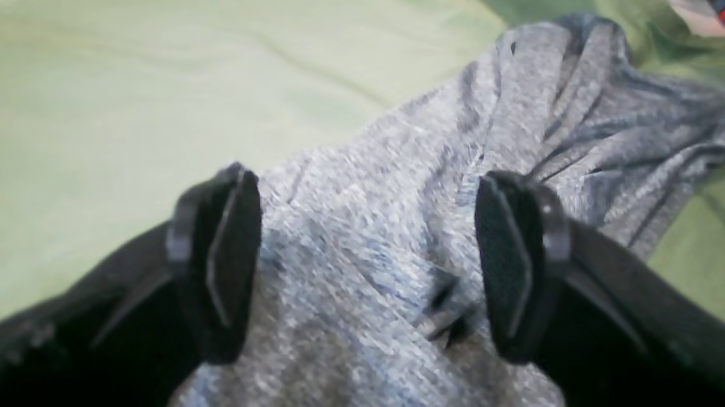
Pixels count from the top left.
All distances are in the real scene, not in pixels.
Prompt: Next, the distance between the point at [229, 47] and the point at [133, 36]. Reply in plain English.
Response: roughly 2.2 in

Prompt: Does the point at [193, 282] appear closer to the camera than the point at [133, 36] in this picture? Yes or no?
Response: Yes

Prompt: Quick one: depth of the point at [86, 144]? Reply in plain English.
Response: Looks like 9.4 in.

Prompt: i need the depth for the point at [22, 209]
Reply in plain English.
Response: Close to 8.4 in.

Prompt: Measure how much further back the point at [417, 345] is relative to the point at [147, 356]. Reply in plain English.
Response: 5.2 in more distance.

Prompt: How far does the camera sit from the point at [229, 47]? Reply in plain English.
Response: Looks like 11.8 in.

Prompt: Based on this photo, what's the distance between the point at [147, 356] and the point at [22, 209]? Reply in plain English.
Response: Looks like 7.6 in.

